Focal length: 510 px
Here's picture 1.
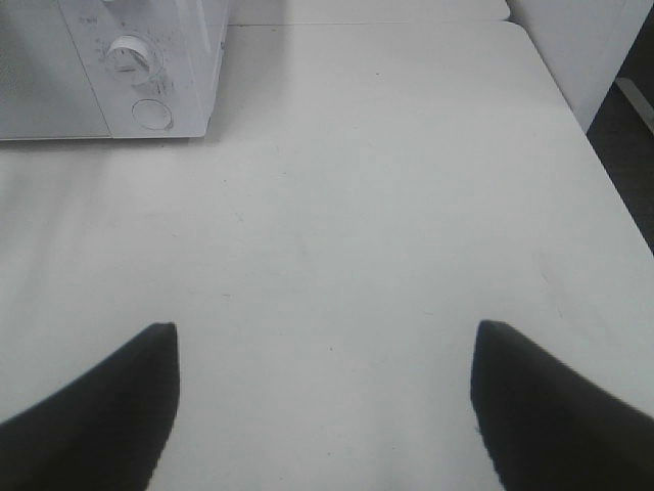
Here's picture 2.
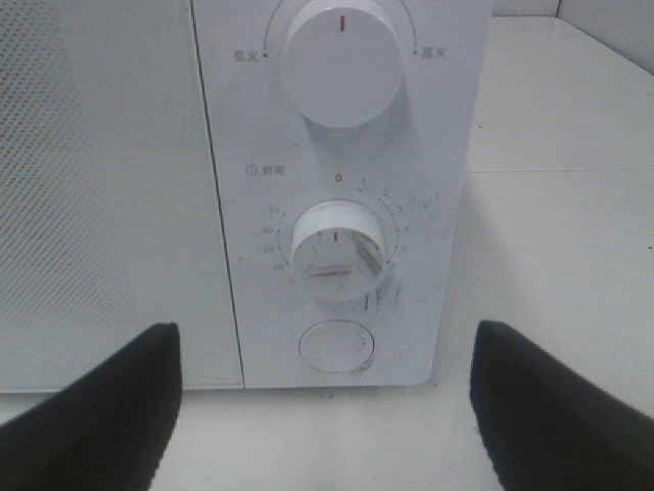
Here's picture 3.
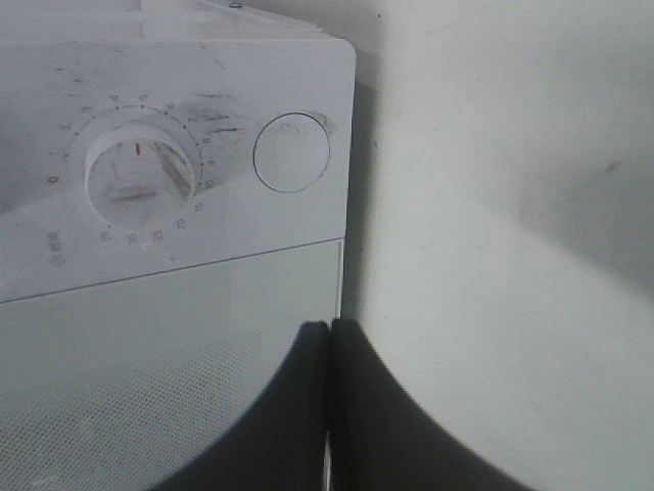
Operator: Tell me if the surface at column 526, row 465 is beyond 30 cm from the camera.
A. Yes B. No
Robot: B. No
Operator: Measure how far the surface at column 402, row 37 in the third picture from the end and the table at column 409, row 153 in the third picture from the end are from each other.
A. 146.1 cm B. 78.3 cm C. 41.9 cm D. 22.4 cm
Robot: D. 22.4 cm
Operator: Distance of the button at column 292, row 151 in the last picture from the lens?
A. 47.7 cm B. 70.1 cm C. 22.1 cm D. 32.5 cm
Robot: C. 22.1 cm
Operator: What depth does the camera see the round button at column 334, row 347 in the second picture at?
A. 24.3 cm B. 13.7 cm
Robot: A. 24.3 cm
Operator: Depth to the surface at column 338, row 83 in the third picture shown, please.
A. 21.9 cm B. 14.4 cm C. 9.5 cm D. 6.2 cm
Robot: A. 21.9 cm
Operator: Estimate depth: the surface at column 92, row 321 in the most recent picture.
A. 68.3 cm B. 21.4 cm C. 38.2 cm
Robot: B. 21.4 cm
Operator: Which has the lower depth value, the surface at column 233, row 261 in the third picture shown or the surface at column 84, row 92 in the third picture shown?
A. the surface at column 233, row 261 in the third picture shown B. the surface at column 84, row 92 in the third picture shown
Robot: B. the surface at column 84, row 92 in the third picture shown
